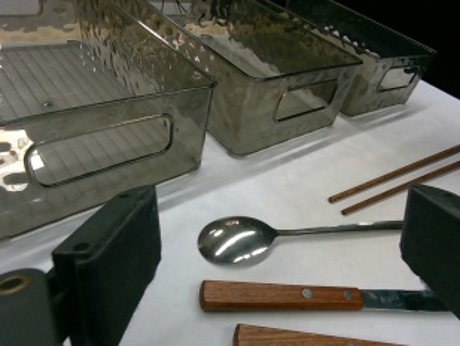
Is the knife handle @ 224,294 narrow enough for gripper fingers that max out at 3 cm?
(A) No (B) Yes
B
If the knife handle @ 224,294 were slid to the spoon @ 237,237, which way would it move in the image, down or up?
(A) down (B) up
B
